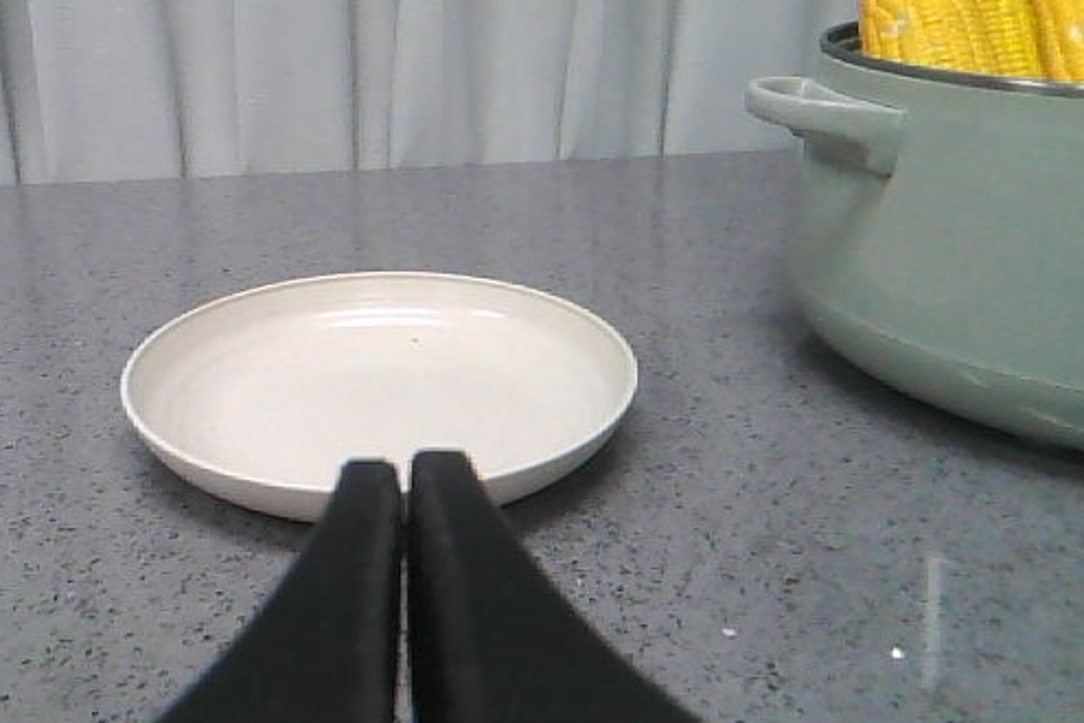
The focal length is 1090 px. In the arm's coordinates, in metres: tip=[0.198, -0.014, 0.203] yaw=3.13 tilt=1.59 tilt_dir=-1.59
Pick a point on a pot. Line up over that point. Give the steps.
Pot: pixel (958, 246)
Spot straight below the gripper: below the picture
Offset right in the picture ≈ 0.197 m
Offset up in the picture ≈ 0.251 m
Picture right, in the arm's axes = (cos(yaw), sin(yaw)) = (cos(3.13), sin(3.13)) = (-1.000, 0.012)
Picture up, in the arm's axes = (-sin(yaw), cos(yaw)) = (-0.012, -1.000)
Move = offset right · picture right + offset up · picture up = 0.197 · (-1.000, 0.012) + 0.251 · (-0.012, -1.000) = (-0.200, -0.249) m
Target = tip + move = (0.198, -0.014) + (-0.200, -0.249) = (-0.002, -0.263) m
Length of the move = √((-0.200)² + (-0.249)²) = 0.319 m
Already lined up (within 0.02 m)? 0.319 ≥ 0.02, so no
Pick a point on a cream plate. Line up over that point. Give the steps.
Cream plate: pixel (281, 382)
Spot straight below the gripper: below the picture
Offset right in the picture ≈ -0.046 m
Offset up in the picture ≈ 0.305 m
Picture right, in the arm's axes = (cos(yaw), sin(yaw)) = (cos(3.13), sin(3.13)) = (-1.000, 0.012)
Picture up, in the arm's axes = (-sin(yaw), cos(yaw)) = (-0.012, -1.000)
Move = offset right · picture right + offset up · picture up = -0.046 · (-1.000, 0.012) + 0.305 · (-0.012, -1.000) = (0.042, -0.306) m
Target = tip + move = (0.198, -0.014) + (0.042, -0.306) = (0.240, -0.320) m
Length of the move = √(0.042² + (-0.306)²) = 0.309 m
Already lined up (within 0.02 m)? 0.309 ≥ 0.02, so no
